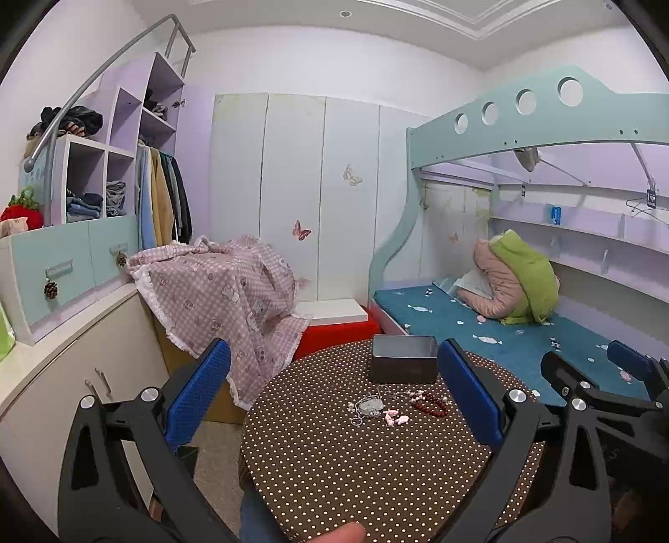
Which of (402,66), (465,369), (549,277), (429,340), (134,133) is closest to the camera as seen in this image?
(465,369)

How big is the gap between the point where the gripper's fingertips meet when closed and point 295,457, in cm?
30.3

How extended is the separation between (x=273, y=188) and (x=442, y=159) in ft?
3.519

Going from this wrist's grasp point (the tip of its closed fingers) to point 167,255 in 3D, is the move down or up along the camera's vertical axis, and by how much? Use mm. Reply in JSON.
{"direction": "up", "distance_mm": 95}

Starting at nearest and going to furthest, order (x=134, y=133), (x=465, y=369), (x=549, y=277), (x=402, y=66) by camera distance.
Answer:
(x=465, y=369) < (x=134, y=133) < (x=549, y=277) < (x=402, y=66)

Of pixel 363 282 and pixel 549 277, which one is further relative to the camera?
pixel 363 282

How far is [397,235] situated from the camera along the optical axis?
1.821 meters

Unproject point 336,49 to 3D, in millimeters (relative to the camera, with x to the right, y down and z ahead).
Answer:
(14, -1674, 1421)

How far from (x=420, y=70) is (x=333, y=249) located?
170.8 centimetres

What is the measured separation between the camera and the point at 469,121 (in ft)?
3.333

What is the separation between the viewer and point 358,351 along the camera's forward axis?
61.2 cm

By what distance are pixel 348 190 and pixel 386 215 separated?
329 mm

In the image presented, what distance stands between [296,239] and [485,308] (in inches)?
51.70

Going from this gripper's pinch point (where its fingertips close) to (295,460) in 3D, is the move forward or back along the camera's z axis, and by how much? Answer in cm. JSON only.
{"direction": "forward", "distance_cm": 16.3}

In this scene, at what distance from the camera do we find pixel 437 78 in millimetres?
1627

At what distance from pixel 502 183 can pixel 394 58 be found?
1.406m

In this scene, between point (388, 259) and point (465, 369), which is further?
point (388, 259)

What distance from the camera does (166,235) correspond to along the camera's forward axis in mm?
1064

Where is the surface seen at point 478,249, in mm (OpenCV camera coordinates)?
(990, -132, 1562)

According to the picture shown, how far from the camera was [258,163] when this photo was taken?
1.524 m

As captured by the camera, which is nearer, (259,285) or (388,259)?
(259,285)

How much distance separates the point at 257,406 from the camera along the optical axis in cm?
40.6

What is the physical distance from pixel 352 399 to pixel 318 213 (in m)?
1.402

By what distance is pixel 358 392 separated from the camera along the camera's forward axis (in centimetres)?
46.3

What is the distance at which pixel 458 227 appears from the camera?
1934 millimetres

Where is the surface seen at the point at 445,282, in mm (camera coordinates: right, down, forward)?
(869, 109, 1891)

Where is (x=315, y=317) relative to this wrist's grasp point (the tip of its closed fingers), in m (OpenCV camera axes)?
(-0.119, 0.261, 1.419)
